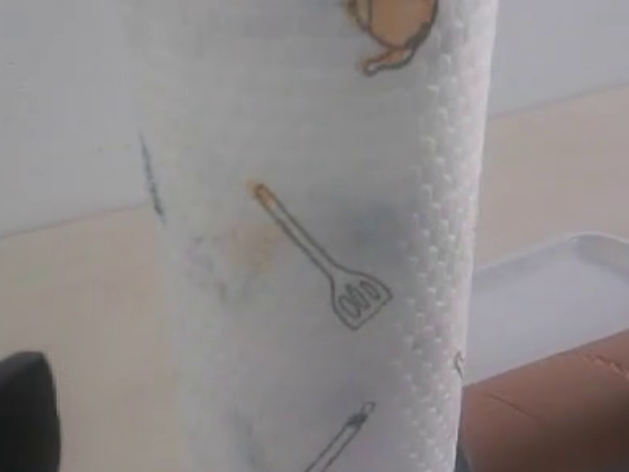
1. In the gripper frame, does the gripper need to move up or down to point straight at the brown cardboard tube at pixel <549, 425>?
down
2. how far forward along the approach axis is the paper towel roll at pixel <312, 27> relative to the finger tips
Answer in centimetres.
3.8
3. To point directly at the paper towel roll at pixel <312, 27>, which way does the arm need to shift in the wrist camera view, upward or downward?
up
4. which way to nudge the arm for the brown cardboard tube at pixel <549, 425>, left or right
right
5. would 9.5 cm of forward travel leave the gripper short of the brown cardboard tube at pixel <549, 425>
yes
